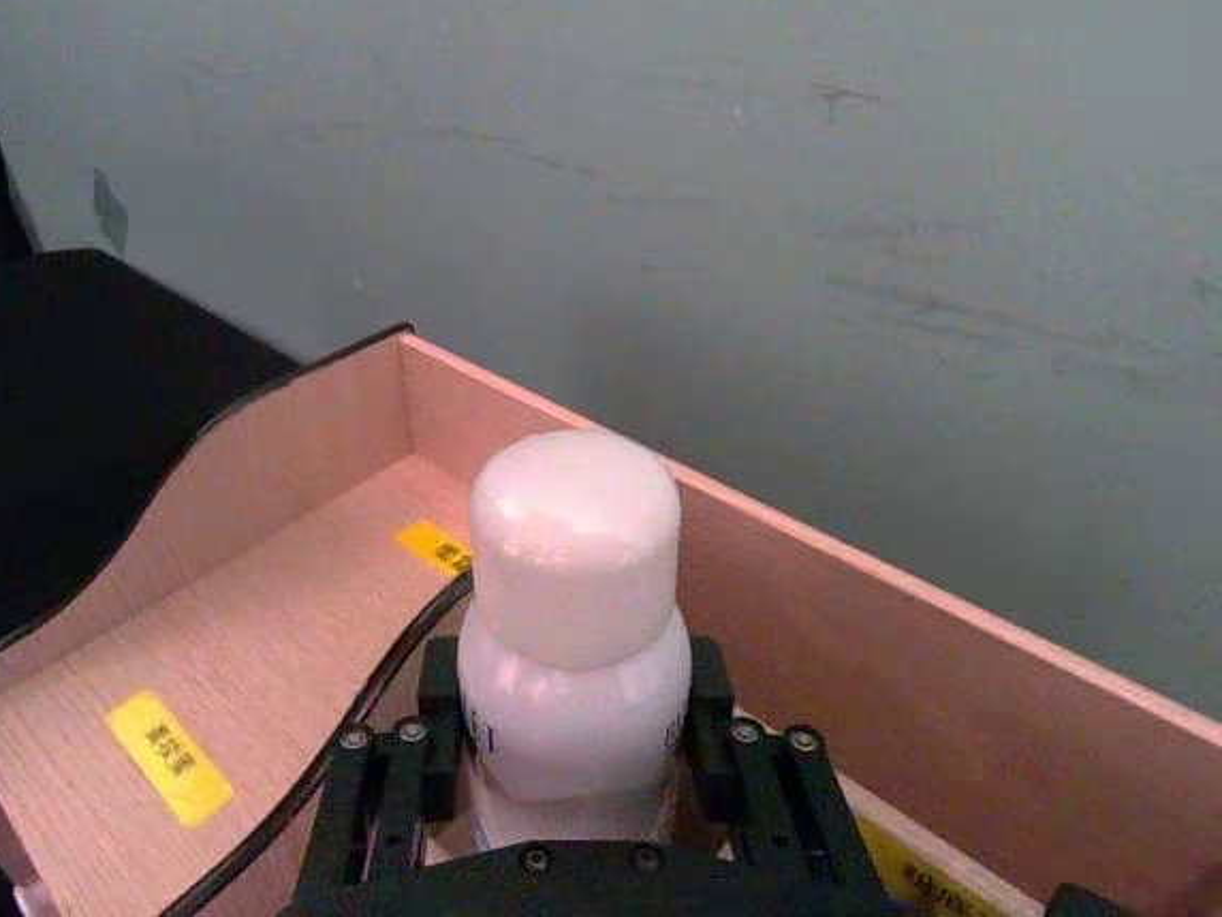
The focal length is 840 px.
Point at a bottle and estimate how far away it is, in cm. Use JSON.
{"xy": [573, 644], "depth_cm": 12.6}
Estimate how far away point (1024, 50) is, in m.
0.220
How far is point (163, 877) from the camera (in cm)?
20.2
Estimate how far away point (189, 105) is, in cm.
54.5
